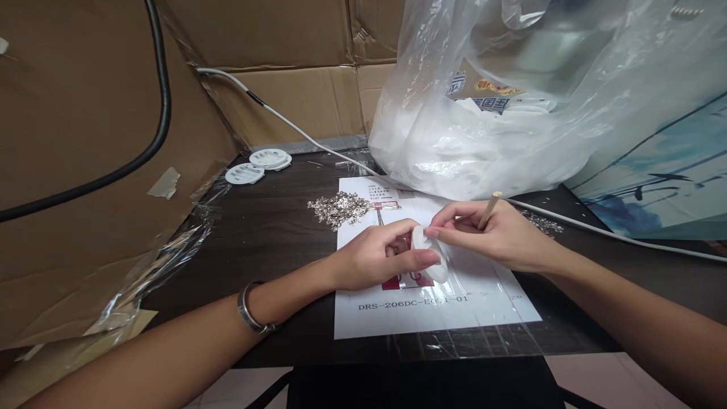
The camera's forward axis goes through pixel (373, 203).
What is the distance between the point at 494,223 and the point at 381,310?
165 mm

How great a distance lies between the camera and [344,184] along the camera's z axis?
1.087 ft

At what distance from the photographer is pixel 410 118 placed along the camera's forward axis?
0.217 metres

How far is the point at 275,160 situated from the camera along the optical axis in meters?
0.358

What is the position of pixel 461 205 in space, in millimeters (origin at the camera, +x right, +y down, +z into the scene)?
(86, 2, 175)

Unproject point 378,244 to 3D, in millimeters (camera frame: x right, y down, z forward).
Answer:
(4, 52, 172)

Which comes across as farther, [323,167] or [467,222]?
[323,167]

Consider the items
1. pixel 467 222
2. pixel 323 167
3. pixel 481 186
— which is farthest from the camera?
pixel 323 167

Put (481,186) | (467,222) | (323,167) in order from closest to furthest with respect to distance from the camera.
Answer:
(467,222)
(481,186)
(323,167)

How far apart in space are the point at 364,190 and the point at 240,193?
0.233 metres

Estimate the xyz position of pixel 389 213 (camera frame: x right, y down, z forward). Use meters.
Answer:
(0.025, 0.021, 0.281)

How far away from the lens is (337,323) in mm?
185

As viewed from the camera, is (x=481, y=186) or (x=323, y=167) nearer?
(x=481, y=186)

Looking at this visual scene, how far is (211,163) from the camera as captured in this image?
331 millimetres

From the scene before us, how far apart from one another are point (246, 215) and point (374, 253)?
0.245 meters

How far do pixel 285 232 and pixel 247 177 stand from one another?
7.19 inches

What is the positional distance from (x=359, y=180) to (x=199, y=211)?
0.912 feet

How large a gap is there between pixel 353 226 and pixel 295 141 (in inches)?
11.33

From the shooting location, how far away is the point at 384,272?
142mm

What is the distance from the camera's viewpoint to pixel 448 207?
0.602 ft

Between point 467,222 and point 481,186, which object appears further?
point 481,186

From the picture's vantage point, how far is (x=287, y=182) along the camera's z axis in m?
0.345

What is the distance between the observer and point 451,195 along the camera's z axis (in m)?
0.270
